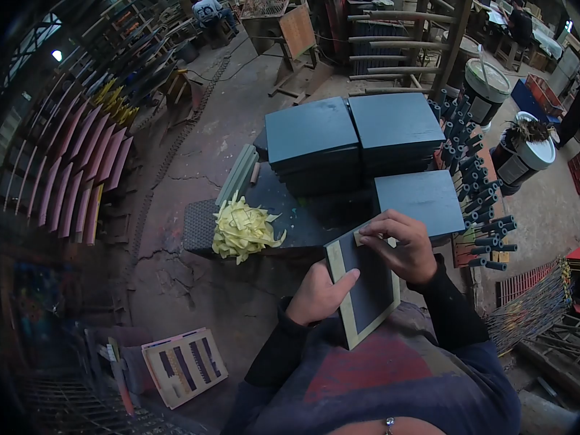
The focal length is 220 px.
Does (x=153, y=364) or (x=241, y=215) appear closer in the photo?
(x=241, y=215)

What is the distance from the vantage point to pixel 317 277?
28.8cm

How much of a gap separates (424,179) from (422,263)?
0.990 feet

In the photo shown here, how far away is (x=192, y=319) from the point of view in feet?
5.625

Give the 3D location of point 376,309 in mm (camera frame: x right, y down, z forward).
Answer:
(151, 163, 348)

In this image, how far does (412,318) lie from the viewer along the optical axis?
428 millimetres

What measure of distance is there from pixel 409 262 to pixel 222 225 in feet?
1.586

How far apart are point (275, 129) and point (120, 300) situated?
267.9cm

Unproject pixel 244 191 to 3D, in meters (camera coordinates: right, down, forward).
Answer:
(-0.163, -0.094, 0.787)

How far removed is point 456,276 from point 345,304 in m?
1.392

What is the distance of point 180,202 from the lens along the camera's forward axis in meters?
2.052

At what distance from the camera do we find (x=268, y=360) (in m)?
0.304

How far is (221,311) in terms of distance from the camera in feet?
5.262

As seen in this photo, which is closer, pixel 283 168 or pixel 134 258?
pixel 283 168

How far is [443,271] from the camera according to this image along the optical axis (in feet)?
0.854

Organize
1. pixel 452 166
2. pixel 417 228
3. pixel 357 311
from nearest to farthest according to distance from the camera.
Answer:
pixel 417 228, pixel 357 311, pixel 452 166

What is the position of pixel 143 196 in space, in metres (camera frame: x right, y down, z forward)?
(-1.752, -0.241, 2.226)

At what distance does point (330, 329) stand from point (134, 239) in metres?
2.546

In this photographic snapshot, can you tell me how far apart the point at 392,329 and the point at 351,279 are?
0.179 m

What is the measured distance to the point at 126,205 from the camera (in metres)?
2.250

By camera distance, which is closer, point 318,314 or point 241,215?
point 318,314

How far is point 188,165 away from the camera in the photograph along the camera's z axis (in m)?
2.191

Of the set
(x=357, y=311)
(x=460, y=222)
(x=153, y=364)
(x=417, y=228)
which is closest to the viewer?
(x=417, y=228)
